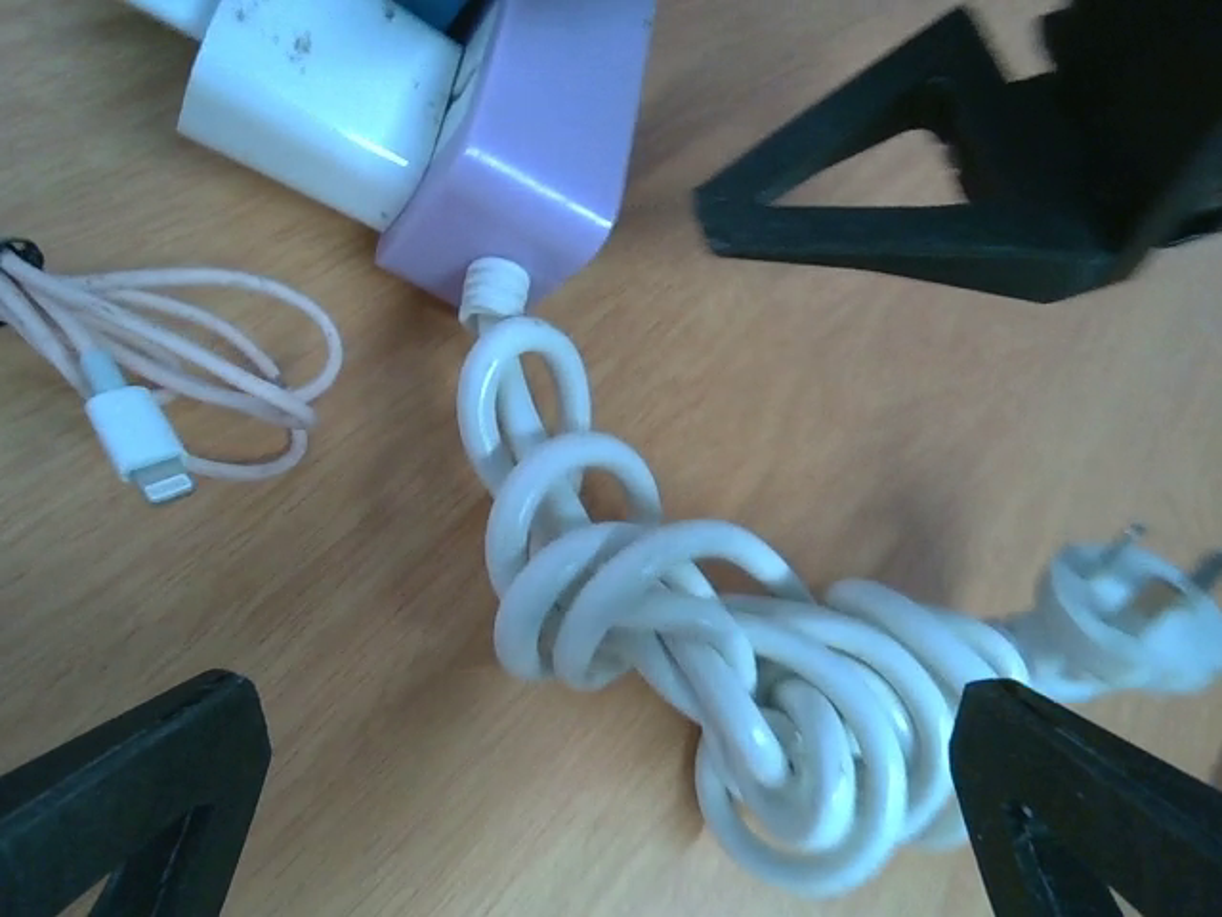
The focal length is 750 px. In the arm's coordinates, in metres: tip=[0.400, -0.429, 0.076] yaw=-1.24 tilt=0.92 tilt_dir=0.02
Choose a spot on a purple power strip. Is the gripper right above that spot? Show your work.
Purple power strip: at (527, 170)
Going straight down, the gripper lands at: (497, 735)
Error right in the picture ~ -0.014 m (as if seen from straight overhead; perspective puts the point's pixel right of the landing spot)
Error up in the picture ~ 0.091 m
Picture right, in the arm's axes = (cos(yaw), sin(yaw)) = (cos(-1.24), sin(-1.24)) = (0.325, -0.946)
Picture up, in the arm's axes = (-sin(yaw), cos(yaw)) = (0.946, 0.325)
Move = error right * picture right + error up * picture up = -0.014 * (0.325, -0.946) + 0.091 * (0.946, 0.325) = (0.082, 0.043) m
Goal = tip + move = (0.400, -0.429) + (0.082, 0.043) = (0.482, -0.386) m
Length of the move = sqrt(0.082**2 + 0.043**2) = 0.093 m
Lined up (within 0.02 m)? 0.093 >= 0.02, so no
